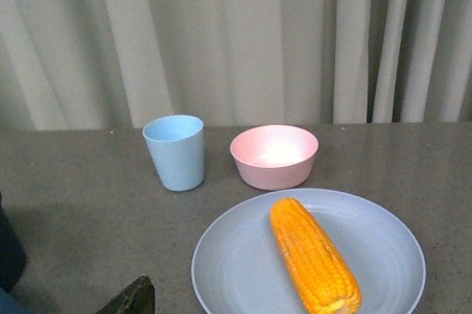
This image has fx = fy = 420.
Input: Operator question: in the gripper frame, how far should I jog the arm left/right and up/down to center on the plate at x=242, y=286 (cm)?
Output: The gripper should go 5.5 centimetres to the left and 20.9 centimetres down.
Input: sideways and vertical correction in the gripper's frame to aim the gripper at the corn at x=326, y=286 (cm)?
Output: The alignment correction needed for the corn at x=326, y=286 in gripper coordinates is 2.1 centimetres to the right and 17.2 centimetres down.
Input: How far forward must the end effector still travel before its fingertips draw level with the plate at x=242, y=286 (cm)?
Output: Still 22.6 centimetres.
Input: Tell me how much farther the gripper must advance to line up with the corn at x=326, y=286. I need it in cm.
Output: About 18.6 centimetres along the axis.
